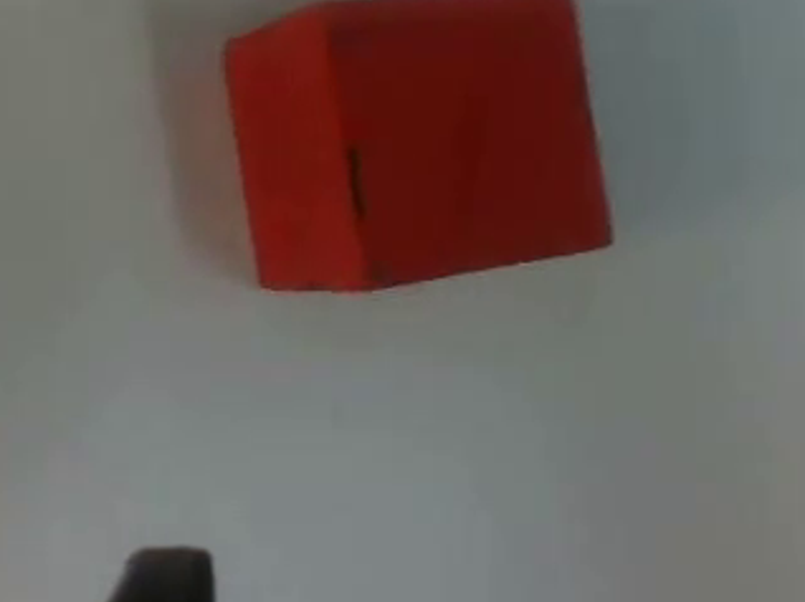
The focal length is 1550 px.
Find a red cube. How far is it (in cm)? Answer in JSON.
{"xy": [411, 125], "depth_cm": 25.4}
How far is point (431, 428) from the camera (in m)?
0.31
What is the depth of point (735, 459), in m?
0.33
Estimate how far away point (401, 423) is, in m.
0.31
